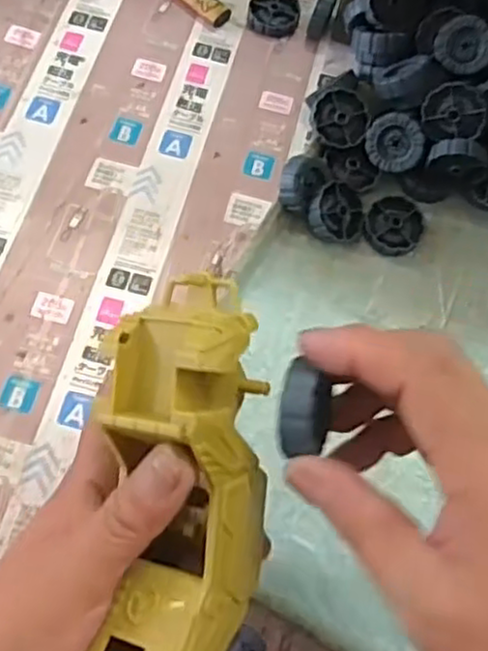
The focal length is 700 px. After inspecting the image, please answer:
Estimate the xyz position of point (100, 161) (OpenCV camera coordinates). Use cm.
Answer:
(-9.7, -11.1, 47.1)

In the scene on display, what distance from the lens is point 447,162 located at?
43.5 centimetres

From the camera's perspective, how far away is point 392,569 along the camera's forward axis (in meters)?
0.24

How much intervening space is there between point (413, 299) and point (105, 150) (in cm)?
22.9

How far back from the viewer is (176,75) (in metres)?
0.50

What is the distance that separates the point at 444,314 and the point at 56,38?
13.36 inches

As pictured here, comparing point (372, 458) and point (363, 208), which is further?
point (363, 208)

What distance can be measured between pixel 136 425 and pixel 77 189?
24.7 centimetres

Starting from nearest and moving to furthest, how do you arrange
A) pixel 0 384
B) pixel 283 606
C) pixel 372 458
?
pixel 372 458 → pixel 283 606 → pixel 0 384

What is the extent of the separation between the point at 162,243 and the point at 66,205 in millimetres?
69

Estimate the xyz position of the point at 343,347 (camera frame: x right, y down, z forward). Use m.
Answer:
(0.037, 0.008, 0.258)

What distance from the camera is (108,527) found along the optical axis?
0.27 m

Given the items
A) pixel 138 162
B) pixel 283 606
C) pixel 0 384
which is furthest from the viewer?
pixel 138 162

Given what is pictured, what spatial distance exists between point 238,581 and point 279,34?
39.1 cm

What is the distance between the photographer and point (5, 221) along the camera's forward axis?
0.45 m

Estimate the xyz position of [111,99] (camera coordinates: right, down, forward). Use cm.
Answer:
(-9.4, -16.1, 48.7)

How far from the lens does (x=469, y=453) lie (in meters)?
0.23

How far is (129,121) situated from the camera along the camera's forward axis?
48.2 centimetres

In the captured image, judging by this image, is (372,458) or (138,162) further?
(138,162)

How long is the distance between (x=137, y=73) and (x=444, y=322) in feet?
0.91

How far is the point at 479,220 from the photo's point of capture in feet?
1.52

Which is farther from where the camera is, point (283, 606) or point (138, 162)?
point (138, 162)

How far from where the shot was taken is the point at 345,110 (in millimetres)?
447
